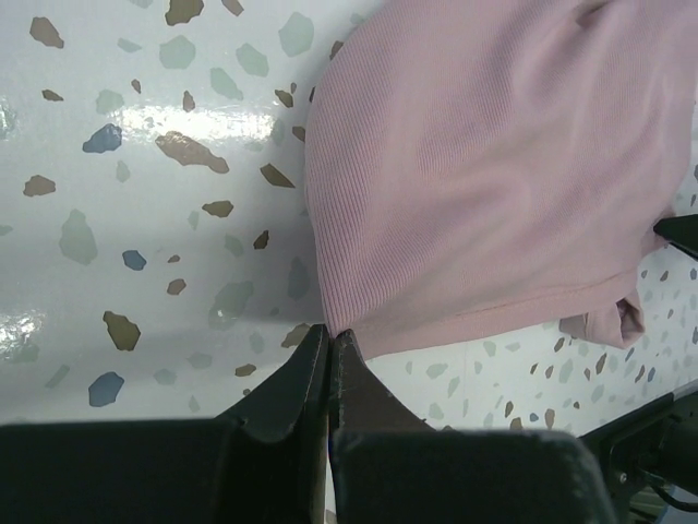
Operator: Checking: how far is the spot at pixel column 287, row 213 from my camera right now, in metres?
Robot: Its depth is about 0.209 metres.
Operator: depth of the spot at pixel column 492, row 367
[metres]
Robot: It's roughly 0.300 metres from the lens.
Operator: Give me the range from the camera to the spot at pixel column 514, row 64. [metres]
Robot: Looks like 0.237 metres.
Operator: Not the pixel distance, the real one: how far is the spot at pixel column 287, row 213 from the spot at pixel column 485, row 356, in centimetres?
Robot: Approximately 17.5 centimetres.
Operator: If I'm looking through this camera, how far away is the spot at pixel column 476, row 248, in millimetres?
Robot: Its depth is about 233 millimetres.
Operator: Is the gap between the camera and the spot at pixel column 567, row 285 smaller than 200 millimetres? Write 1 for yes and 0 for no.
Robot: 0
